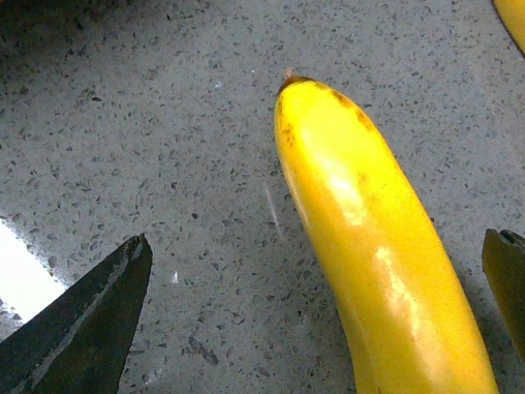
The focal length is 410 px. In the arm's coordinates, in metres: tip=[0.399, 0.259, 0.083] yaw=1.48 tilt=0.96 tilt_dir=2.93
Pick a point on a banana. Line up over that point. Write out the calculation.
Banana: at (413, 339)
Going straight down, the gripper lands at: (266, 272)
Offset right in the image ~ 0.035 m
Offset up in the image ~ -0.022 m
Image right, in the arm's axes = (cos(yaw), sin(yaw)) = (cos(1.48), sin(1.48)) = (0.091, 0.996)
Image up, in the arm's axes = (-sin(yaw), cos(yaw)) = (-0.996, 0.091)
Move = offset right * image right + offset up * image up = 0.035 * (0.091, 0.996) + (-0.022) * (-0.996, 0.091) = (0.025, 0.033) m
Target = tip + move = (0.399, 0.259) + (0.025, 0.033) = (0.424, 0.292) m
Distance to move = sqrt(0.025**2 + 0.033**2) = 0.041 m
Lined up before moving (within 0.02 m)? 0.041 >= 0.02, so no
